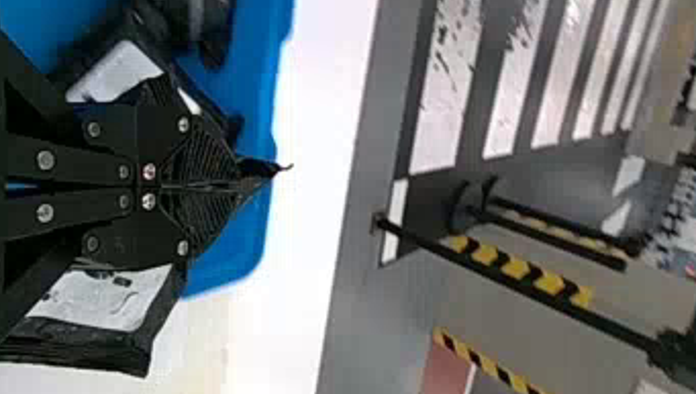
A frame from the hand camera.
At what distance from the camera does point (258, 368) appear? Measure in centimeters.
55
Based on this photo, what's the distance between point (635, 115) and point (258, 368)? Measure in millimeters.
6336
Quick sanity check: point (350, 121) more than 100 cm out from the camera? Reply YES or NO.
NO
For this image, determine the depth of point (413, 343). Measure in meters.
2.65
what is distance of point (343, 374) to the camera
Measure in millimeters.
2189
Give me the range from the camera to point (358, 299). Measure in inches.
81
